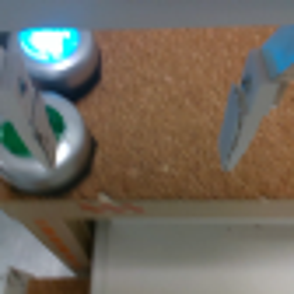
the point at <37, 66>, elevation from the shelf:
4.0 cm.
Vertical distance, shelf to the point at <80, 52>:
3.8 cm.
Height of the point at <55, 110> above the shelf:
3.7 cm.
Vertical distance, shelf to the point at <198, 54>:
0.0 cm.
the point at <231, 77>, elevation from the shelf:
0.0 cm.
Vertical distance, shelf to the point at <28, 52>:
4.3 cm.
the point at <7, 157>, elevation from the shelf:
3.7 cm.
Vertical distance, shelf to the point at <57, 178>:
2.2 cm.
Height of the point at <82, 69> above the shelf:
3.1 cm.
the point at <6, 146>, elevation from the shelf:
3.8 cm.
